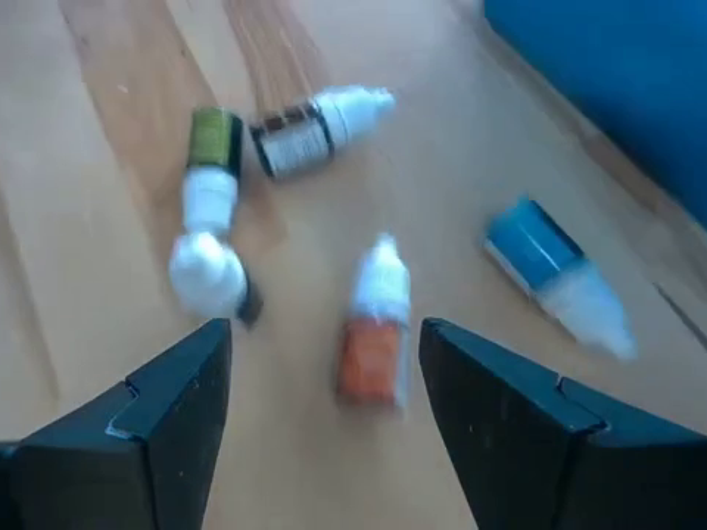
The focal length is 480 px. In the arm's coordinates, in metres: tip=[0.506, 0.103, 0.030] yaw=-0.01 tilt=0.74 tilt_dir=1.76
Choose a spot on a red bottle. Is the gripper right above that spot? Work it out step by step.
Red bottle: pixel (371, 337)
Going straight down, the gripper lands at: (344, 362)
Offset right in the image ≈ 0.007 m
Offset up in the image ≈ 0.006 m
Image right, in the arm's axes = (cos(yaw), sin(yaw)) = (cos(-0.01), sin(-0.01)) = (1.000, -0.010)
Image up, in the arm's axes = (-sin(yaw), cos(yaw)) = (0.010, 1.000)
Move = offset right × image right + offset up × image up = 0.007 × (1.000, -0.010) + 0.006 × (0.010, 1.000) = (0.007, 0.006) m
New position = tip + move = (0.506, 0.103) + (0.007, 0.006) = (0.513, 0.109) m
Distance to move = √(0.007² + 0.006²) = 0.009 m
Lined up (within 0.02 m)? 0.009 < 0.02, so yes
